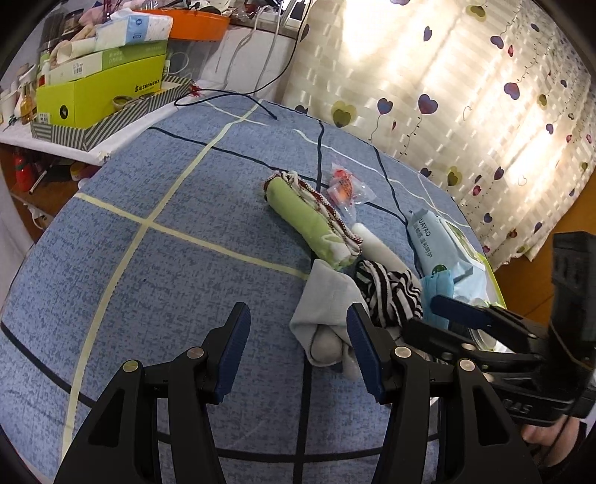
How far from the camera would you say the grey sock at 328,317 is (inches)? Roughly is fine.
Answer:
roughly 6 in
What depth does the camera see the green roll at 309,220 at (inches)? Roughly is fine.
Answer:
roughly 8 in
How far back from the lens is pixel 206,217 (inches)? Roughly is fine.
Answer:
roughly 8 in
What's the depth to pixel 364,121 (inches)? Roughly is fine.
Answer:
roughly 20 in
Which lies at a shorter distance from the camera: pixel 453,313 or pixel 224,134?
Answer:
pixel 453,313
Which is the more distant of pixel 205,215 and pixel 284,391?
Answer:
pixel 205,215
